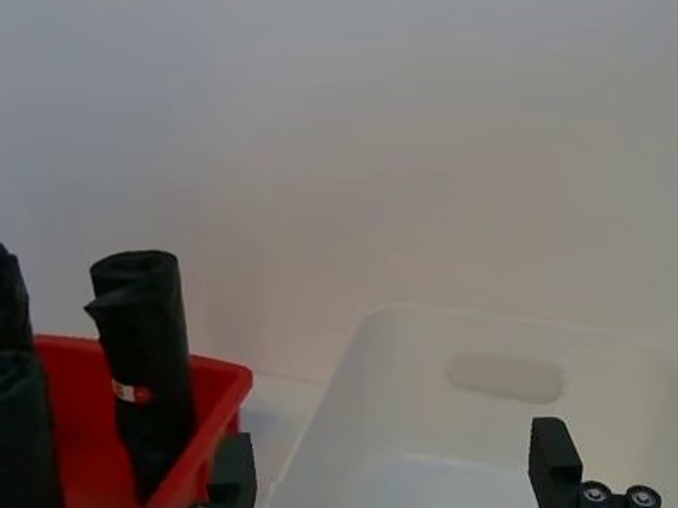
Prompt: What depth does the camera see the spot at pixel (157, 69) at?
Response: Looks like 49.6 cm.

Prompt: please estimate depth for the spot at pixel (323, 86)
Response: Its depth is about 46.6 cm.

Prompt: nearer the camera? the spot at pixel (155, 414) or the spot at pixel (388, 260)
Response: Looks like the spot at pixel (155, 414).

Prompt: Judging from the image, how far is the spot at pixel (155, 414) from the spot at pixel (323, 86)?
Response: approx 23.9 cm

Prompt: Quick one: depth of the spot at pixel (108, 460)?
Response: Roughly 47.3 cm.

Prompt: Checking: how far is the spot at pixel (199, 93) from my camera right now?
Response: Roughly 49.4 cm.

